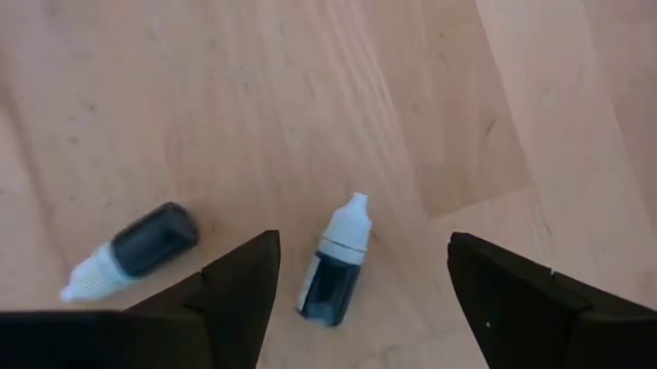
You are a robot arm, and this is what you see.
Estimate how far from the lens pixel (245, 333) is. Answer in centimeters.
About 7.7 cm

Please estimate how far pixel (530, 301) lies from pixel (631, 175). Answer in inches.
About 4.8 in

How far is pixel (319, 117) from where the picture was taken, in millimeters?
About 135 mm

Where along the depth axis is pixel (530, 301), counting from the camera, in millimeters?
About 68 mm

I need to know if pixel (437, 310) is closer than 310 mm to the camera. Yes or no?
Yes

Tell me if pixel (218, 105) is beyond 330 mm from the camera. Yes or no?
No

